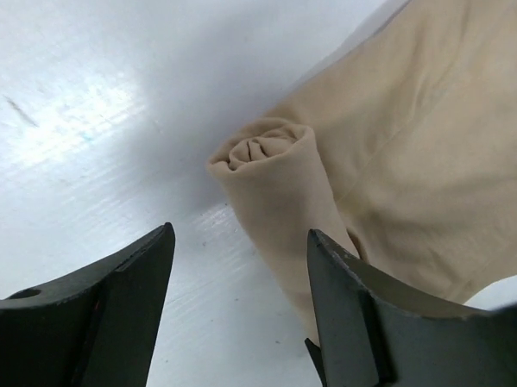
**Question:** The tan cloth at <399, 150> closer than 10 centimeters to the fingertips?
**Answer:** nope

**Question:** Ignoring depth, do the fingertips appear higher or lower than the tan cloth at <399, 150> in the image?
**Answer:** lower

